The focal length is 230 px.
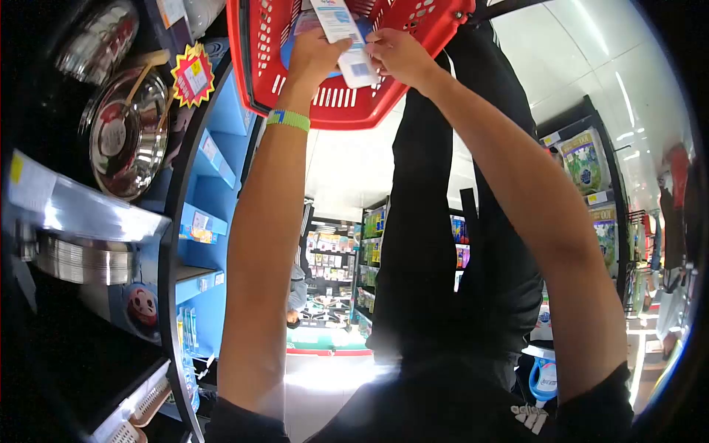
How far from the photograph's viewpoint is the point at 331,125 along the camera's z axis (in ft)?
1.602

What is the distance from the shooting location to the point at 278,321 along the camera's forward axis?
0.207 m

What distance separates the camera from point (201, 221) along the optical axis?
0.513 m

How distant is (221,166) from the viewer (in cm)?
63.9

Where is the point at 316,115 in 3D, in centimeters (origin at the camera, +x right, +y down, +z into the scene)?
(-9.3, -23.6, 49.4)

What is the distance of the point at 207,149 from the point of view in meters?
0.490

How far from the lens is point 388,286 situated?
0.403 metres

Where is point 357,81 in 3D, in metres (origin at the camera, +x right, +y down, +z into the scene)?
(0.002, -0.201, 0.300)

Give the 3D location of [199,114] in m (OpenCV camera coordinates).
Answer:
(-0.321, -0.205, 0.346)

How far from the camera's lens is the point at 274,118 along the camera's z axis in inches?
9.00

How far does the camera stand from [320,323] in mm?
3972

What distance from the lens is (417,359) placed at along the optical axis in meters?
0.364
